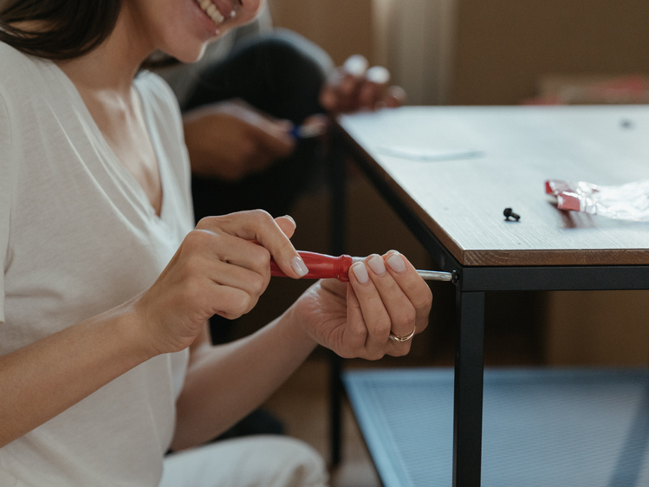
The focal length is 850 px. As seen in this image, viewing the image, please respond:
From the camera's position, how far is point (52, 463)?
0.67m

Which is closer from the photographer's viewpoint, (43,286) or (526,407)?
(43,286)

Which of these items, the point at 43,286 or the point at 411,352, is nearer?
the point at 43,286

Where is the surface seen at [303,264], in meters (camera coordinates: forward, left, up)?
(0.57, 0.01, -0.01)

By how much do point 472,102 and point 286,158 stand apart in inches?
25.0

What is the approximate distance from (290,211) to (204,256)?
1164 mm

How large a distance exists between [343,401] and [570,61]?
34.6 inches

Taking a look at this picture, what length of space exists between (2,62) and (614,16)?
1515mm

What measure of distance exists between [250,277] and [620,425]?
789mm

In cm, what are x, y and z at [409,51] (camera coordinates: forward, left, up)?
(206, -20, 46)

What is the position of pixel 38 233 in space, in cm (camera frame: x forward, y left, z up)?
(63, 21, 1)

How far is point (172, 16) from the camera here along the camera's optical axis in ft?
2.41

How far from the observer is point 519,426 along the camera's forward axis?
1.13 metres

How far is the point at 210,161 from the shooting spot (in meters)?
1.38

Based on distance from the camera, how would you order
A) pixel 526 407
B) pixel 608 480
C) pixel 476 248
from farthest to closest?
pixel 526 407, pixel 608 480, pixel 476 248

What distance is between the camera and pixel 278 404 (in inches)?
66.4

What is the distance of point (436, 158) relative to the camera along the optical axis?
0.91 metres

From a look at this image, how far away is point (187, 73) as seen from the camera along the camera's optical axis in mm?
1593

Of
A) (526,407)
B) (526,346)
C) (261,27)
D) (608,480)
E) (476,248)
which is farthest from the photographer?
(526,346)

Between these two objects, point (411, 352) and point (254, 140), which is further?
point (411, 352)

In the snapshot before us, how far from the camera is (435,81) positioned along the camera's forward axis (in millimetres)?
2050

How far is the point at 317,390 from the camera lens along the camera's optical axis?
5.75 ft

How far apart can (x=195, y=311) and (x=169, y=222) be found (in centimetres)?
25
